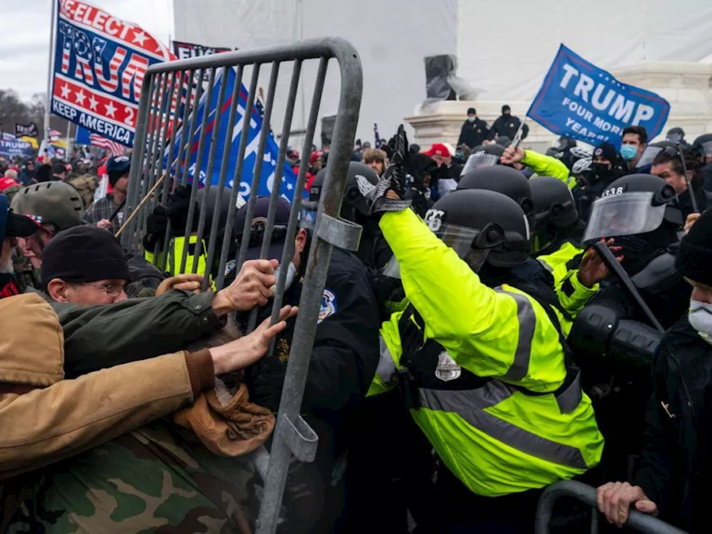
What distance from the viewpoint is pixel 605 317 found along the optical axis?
2852 millimetres

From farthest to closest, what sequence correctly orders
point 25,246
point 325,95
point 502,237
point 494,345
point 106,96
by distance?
point 325,95 > point 106,96 > point 25,246 > point 502,237 > point 494,345

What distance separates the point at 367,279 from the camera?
281 centimetres

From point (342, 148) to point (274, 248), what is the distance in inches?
35.4

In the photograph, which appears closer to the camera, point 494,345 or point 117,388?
point 117,388

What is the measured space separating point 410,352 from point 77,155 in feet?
111

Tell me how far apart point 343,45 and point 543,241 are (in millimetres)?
2953

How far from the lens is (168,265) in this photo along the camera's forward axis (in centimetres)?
289

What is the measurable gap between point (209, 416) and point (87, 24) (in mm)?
5294

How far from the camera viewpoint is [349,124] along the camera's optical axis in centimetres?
164

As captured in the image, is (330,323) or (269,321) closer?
(269,321)

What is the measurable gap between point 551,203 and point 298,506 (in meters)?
2.91

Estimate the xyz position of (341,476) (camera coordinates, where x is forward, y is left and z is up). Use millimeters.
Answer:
(3138, 65, -915)

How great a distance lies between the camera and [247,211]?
201cm

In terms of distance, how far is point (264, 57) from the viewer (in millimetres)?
2017

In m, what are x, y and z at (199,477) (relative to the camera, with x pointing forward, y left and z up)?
(1.82, 0.40, -0.54)

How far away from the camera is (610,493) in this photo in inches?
94.7

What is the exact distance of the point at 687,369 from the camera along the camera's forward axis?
88.6 inches

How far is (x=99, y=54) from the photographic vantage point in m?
5.96

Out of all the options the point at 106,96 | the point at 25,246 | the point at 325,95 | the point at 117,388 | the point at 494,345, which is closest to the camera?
the point at 117,388

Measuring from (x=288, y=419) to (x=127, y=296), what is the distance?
1145 mm

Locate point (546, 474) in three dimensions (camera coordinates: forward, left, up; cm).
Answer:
(265, -70, -76)
